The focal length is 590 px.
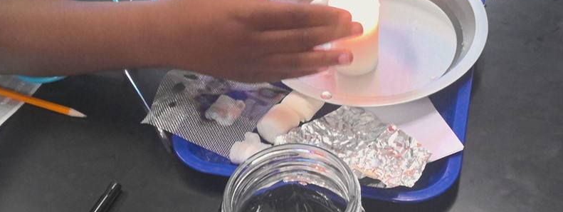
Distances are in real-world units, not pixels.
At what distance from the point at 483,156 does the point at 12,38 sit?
513 millimetres

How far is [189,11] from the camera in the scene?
0.60 meters

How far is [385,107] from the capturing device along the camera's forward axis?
0.62m

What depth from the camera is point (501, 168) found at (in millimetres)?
559

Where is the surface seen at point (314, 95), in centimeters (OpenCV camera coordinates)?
(4, -1, 63)

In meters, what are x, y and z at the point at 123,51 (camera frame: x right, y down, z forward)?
(-0.16, -0.06, 0.65)

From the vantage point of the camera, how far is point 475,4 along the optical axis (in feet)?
2.24

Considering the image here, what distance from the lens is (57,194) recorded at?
60 cm

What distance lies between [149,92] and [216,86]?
78 mm

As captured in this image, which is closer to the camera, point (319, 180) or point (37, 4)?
point (319, 180)

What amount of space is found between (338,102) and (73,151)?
0.90 ft

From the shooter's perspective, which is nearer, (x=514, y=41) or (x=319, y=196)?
(x=319, y=196)

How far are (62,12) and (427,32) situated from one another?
42cm

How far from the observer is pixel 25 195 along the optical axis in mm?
605

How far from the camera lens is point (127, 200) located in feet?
1.92

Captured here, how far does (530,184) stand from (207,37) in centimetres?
35

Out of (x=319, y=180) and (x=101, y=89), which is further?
(x=101, y=89)

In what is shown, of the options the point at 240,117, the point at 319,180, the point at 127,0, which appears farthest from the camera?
the point at 127,0

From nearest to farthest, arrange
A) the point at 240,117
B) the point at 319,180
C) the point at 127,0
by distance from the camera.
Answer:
the point at 319,180 → the point at 240,117 → the point at 127,0

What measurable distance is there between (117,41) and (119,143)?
107 millimetres

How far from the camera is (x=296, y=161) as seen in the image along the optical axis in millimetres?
520

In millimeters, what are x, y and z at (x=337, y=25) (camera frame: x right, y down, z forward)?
(56, -81, 584)

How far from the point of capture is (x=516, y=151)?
570 millimetres
